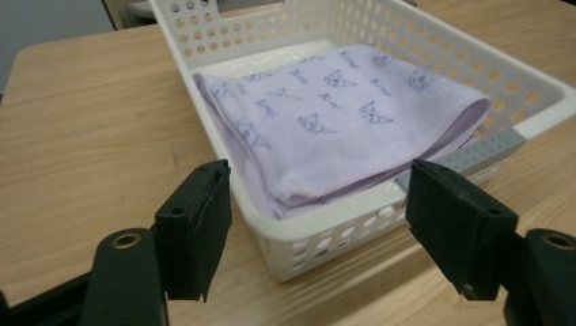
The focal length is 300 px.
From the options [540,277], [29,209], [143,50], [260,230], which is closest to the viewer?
[540,277]

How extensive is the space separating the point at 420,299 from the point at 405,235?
41 millimetres

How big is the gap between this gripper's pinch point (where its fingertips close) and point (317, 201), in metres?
0.079

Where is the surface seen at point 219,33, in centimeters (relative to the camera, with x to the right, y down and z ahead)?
(-7.6, -14.4, 32.6)

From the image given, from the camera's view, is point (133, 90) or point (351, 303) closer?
point (351, 303)

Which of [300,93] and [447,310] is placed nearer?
[447,310]

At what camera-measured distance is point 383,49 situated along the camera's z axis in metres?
0.301

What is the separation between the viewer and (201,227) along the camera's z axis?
0.242 feet

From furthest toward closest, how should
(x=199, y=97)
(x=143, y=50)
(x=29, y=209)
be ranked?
(x=143, y=50)
(x=29, y=209)
(x=199, y=97)

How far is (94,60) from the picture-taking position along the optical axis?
0.357 meters

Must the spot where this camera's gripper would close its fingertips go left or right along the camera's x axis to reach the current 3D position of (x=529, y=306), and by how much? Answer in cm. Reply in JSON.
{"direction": "right", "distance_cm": 3.9}

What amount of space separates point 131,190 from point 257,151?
11.2cm

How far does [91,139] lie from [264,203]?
193 mm

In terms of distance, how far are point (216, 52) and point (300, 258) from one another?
26.9 cm

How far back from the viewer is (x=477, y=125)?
22.7 cm

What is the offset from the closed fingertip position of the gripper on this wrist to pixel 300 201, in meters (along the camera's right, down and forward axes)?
(-0.002, 0.016, 0.071)

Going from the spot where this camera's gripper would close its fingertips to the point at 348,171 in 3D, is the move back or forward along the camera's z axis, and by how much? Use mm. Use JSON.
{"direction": "forward", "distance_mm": 85}

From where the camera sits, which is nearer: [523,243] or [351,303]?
[523,243]

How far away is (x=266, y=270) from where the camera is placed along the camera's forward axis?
0.608 feet

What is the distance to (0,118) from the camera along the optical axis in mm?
285

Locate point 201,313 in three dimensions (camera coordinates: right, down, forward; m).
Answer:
(-0.050, 0.086, 0.169)

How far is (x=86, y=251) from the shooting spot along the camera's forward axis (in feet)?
0.636

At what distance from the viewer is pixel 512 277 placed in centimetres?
6.6

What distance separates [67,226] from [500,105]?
12.70 inches

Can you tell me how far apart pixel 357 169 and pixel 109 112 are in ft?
0.815

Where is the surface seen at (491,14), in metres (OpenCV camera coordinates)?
(0.313, -0.230, 0.451)

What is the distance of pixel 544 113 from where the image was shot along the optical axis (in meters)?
0.161
